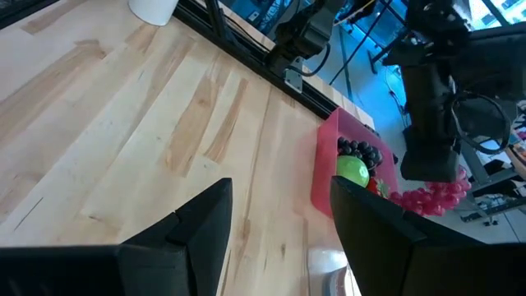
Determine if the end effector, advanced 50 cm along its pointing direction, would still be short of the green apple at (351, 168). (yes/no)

No

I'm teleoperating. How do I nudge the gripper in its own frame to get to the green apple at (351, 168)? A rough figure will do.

Right 6 in / down 6 in / forward 13 in

